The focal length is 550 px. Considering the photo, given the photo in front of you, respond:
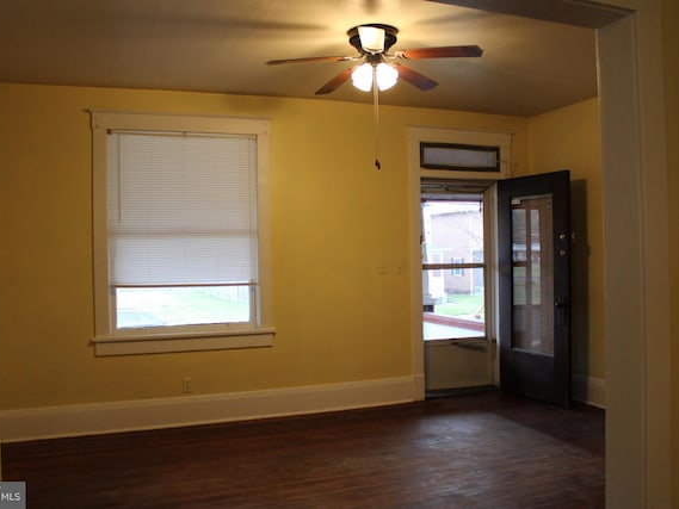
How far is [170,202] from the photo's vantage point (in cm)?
424

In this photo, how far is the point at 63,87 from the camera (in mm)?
4015

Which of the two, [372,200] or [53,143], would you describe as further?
[372,200]

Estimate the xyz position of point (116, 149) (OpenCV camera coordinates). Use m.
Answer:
(-1.71, -0.80, 4.14)

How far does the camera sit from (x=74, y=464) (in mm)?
3476

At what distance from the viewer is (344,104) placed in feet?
15.5

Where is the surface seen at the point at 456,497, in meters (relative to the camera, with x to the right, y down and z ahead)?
(0.64, 1.33, 3.00)

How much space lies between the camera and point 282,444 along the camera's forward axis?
3846 millimetres

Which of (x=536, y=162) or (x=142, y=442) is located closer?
(x=142, y=442)

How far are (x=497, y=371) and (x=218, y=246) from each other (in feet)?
9.83

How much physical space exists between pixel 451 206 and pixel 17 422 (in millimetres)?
4095

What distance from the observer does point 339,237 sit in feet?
15.5

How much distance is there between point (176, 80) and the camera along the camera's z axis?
13.2 feet

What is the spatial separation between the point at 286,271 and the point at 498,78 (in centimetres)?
222

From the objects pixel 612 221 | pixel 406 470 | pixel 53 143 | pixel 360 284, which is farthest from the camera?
pixel 360 284

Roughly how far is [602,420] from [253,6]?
12.8 feet

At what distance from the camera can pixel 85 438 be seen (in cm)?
395

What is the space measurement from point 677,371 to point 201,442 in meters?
3.03

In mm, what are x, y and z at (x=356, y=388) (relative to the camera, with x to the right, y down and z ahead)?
(143, 1156, 4728)

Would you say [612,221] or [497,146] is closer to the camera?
[612,221]

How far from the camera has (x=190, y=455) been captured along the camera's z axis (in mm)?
3622

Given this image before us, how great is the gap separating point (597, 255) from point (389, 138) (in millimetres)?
2043

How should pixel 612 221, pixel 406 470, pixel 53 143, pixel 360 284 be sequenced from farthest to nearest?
pixel 360 284 → pixel 53 143 → pixel 406 470 → pixel 612 221
